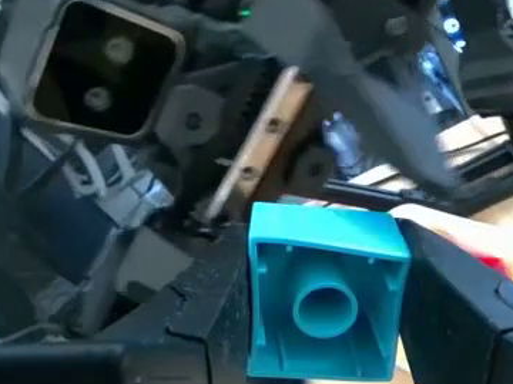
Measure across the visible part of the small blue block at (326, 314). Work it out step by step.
True size ≈ 3.5 cm
Edges: (324, 379), (330, 210)
Apparent size = √((330 - 324)² + (379 - 210)²) = 169 px
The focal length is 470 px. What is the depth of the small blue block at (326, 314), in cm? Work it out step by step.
Distance from the camera = focal length · true size / apparent size = 470 · 3.5 / 169 = 9.7 cm
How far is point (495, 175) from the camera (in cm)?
54.8
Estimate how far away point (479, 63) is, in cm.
46.2
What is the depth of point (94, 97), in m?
0.15
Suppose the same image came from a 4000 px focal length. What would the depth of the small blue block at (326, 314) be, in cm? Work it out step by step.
Distance from the camera = focal length · true size / apparent size = 4000 · 3.5 / 169 = 82.8 cm
